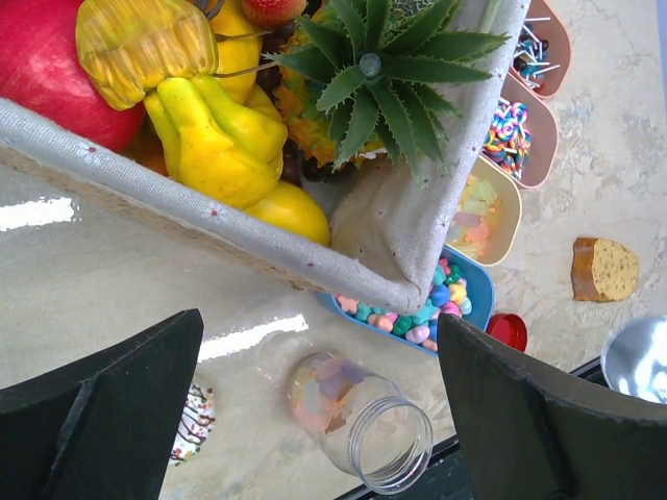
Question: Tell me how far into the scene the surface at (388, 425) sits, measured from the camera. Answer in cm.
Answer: 27.3 centimeters.

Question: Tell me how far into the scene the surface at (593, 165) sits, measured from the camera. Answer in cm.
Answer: 56.2 centimeters.

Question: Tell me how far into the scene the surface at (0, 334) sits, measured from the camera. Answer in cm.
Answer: 27.6 centimeters.

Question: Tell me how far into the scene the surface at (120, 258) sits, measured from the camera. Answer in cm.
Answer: 30.7 centimeters.

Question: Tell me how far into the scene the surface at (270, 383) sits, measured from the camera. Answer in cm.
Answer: 36.3 centimeters.

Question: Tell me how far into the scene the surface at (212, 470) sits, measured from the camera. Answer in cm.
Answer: 34.1 centimeters.

